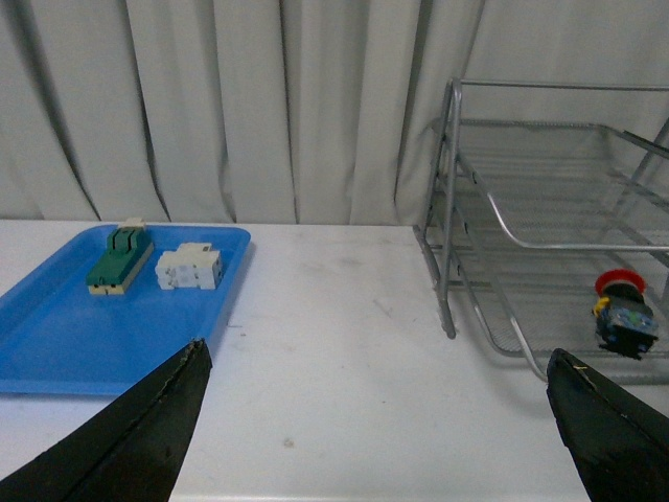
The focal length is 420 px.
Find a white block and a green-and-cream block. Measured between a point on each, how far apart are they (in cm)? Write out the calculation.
White block: at (187, 266), depth ≈ 56.1 cm
Green-and-cream block: at (118, 259), depth ≈ 58.4 cm
Difference in the image plane ≈ 10.7 cm
Depth difference = 58.4 − 56.1 = 2.3 cm
Total distance = √(difference in the image plane² + depth difference²) = √(10.7² + 2.3²) = 10.9 cm
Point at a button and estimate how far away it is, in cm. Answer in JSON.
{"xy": [624, 314], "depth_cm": 39.2}
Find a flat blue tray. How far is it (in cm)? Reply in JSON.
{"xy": [52, 336], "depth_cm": 49.6}
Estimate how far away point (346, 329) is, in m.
0.513
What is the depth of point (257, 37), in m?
0.565
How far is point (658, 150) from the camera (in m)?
0.554
